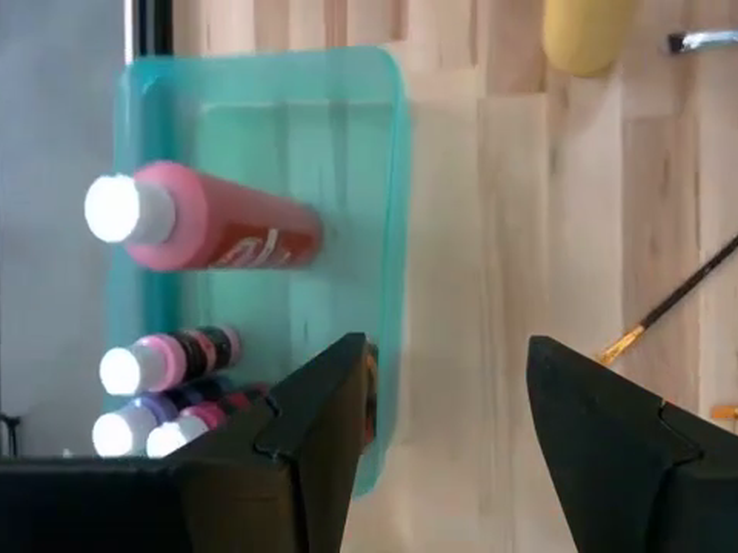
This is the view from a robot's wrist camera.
pixel [43, 234] depth estimate (millimetres) = 1512
farther from viewpoint the pink bottle located at [203, 229] vs pixel [514, 292] = pixel [514, 292]
the pink bottle located at [203, 229] → pixel [514, 292] length (millimetres) = 191
farther one between pixel [314, 34] and pixel [11, 292] = pixel [11, 292]
